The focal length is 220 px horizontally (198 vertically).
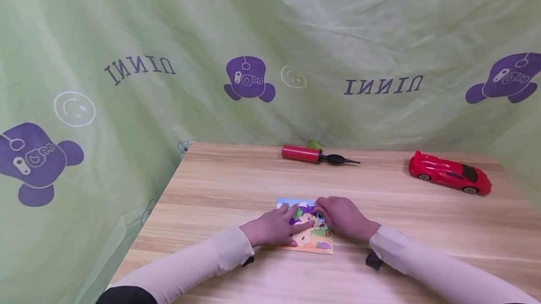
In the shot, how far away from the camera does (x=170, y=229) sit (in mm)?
563

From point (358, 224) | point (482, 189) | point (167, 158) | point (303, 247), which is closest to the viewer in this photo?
point (358, 224)

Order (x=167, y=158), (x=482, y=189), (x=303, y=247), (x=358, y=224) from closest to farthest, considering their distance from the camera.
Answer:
(x=358, y=224), (x=303, y=247), (x=482, y=189), (x=167, y=158)

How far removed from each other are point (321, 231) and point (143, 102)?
0.610 metres

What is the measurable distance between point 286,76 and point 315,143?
26.5 cm

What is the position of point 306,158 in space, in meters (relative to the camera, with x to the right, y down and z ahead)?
(0.118, 0.025, 0.700)

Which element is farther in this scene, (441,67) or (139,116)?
(139,116)

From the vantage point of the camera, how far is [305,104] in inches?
23.90

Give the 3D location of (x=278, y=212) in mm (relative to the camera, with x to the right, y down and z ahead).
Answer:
(19, 163, 524)

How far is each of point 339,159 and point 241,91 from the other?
37.0cm

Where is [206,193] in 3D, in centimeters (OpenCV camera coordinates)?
(-18.7, 13.4, 64.8)

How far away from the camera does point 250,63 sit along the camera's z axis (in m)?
0.535

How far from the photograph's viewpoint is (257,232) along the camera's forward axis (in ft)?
1.375

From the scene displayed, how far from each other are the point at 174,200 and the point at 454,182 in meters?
0.778

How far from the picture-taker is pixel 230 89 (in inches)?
23.20

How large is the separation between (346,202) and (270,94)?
364 mm

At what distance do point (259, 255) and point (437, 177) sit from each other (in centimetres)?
52.9

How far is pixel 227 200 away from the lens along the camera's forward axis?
2.026ft

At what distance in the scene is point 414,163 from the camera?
60.9cm

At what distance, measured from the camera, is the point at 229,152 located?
763 millimetres

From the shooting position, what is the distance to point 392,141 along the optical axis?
0.662m

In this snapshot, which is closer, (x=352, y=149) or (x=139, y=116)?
(x=139, y=116)

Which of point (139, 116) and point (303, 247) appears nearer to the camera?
point (303, 247)
